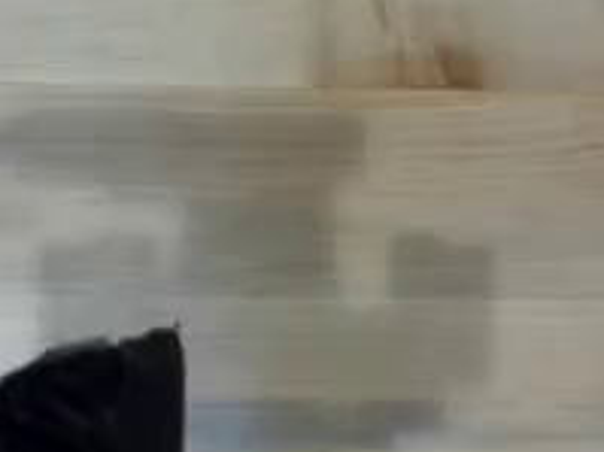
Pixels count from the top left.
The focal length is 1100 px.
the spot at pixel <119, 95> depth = 48 cm
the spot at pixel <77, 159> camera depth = 48 cm
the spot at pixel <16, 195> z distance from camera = 47 cm
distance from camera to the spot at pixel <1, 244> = 47 cm
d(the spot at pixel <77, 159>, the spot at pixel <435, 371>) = 18 cm
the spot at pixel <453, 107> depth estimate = 50 cm
